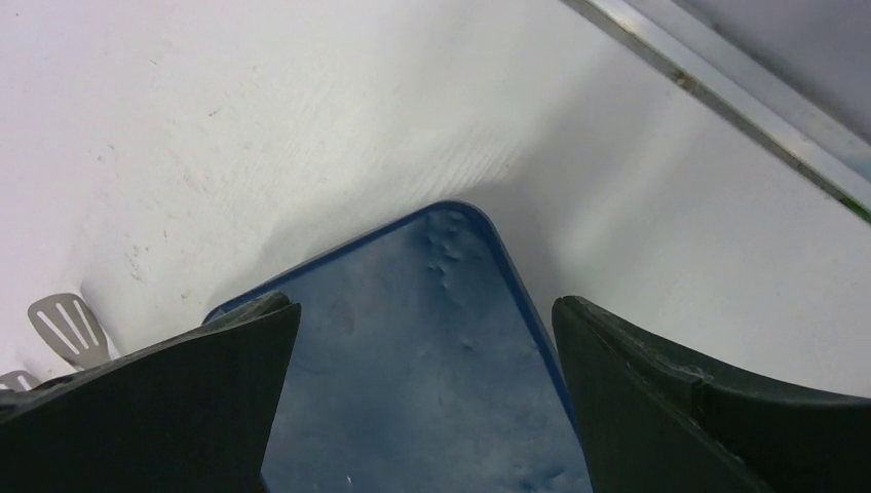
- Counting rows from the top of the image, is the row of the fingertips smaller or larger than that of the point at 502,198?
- The row number is larger for the fingertips.
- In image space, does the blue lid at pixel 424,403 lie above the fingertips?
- No.
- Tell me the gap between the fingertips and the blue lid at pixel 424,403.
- Looks like 10.1cm.
